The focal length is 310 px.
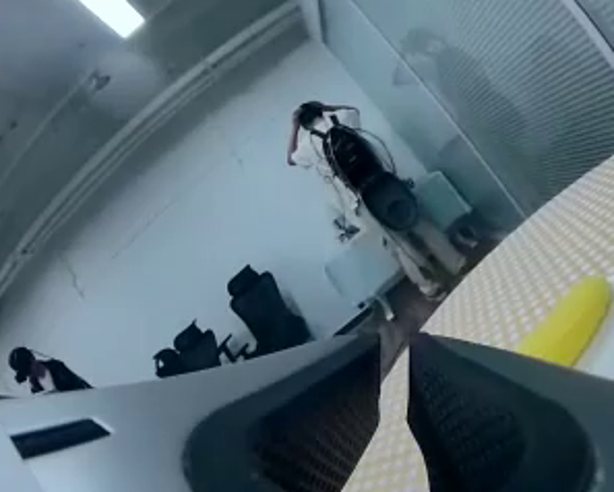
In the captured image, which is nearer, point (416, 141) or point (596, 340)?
point (596, 340)

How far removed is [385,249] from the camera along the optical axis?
2336 mm

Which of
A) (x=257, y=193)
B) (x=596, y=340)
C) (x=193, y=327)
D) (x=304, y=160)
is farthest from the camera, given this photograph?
(x=257, y=193)

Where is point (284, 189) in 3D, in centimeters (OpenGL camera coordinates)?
(-22.3, 52.5, -296.4)

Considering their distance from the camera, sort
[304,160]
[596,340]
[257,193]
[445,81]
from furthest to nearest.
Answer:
[257,193] > [304,160] > [445,81] > [596,340]

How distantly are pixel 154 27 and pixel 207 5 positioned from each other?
470mm

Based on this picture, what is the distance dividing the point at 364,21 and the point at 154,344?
3.49 meters

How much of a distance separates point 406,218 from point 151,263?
255.6 centimetres

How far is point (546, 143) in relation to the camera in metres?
0.95

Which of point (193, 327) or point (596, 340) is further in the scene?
point (193, 327)

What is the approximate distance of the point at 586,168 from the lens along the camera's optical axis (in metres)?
0.83

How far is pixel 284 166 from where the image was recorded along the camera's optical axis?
294.4cm

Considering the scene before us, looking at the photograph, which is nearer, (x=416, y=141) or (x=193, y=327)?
(x=416, y=141)

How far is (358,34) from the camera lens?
1.79 metres

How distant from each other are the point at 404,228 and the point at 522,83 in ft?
4.26

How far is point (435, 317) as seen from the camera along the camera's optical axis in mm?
557

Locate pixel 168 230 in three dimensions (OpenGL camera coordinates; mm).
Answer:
(-1382, 122, -3170)

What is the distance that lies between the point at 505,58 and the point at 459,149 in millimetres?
922

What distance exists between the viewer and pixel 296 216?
2966mm

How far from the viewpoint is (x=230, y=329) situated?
10.354 feet

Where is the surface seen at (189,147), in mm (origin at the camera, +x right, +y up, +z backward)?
(-1207, 932, -3072)

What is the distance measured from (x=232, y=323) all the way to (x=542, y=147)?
116.40 inches

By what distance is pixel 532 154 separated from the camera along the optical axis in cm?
108.2
